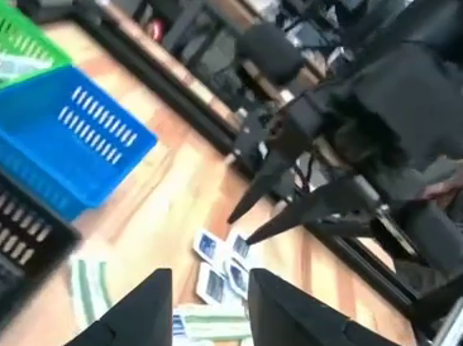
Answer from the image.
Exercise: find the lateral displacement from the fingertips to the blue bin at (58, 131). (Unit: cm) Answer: left 12.7cm
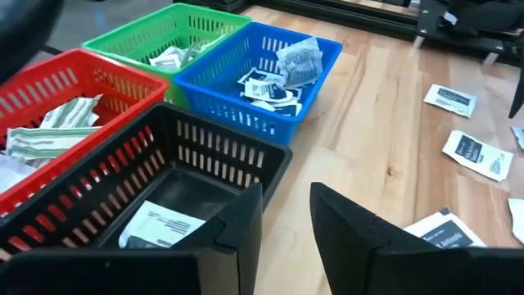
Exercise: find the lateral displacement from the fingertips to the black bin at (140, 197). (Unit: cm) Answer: left 10.3cm
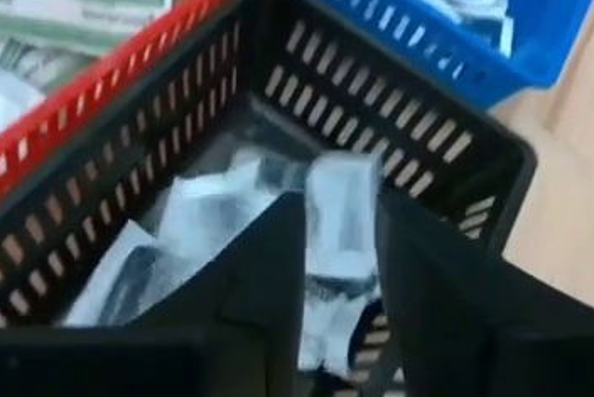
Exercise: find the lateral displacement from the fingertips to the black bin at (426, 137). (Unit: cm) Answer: right 3.6cm
